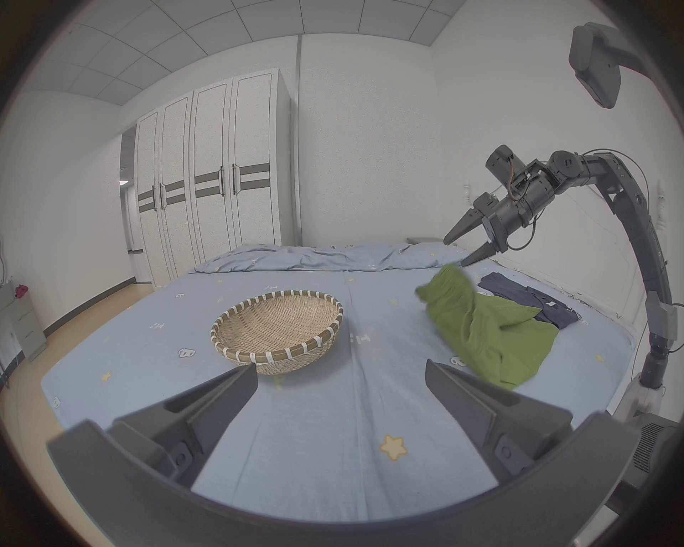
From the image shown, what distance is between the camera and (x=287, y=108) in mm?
1327

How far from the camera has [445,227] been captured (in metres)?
1.748

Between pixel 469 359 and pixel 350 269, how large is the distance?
665mm

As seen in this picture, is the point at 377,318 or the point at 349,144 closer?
the point at 377,318

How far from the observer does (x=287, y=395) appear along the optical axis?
10.52 inches

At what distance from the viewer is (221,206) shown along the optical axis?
1266 mm

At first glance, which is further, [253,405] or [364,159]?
[364,159]

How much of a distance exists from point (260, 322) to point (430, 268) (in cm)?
84.3

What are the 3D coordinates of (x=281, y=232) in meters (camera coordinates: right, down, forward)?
(-0.478, -0.329, 1.404)

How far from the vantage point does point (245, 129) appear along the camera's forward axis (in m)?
1.085

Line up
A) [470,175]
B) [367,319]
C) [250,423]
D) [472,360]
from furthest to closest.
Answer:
[470,175], [367,319], [472,360], [250,423]

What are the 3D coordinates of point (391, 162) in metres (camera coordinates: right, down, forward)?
(0.516, -1.156, 1.699)

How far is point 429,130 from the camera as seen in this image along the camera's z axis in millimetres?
1576

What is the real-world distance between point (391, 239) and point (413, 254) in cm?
96.5

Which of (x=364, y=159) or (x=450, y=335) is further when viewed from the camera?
(x=364, y=159)

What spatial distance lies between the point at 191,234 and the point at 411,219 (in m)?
2.155

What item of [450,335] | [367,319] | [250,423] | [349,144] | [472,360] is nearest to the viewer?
[250,423]

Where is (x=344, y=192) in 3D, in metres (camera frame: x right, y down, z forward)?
(0.030, -0.828, 1.785)

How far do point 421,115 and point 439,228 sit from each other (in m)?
1.279

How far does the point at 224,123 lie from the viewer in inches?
41.09

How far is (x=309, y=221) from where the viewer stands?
186.1 centimetres

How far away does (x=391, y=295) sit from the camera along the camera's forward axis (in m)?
0.632

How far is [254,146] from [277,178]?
31.7 centimetres
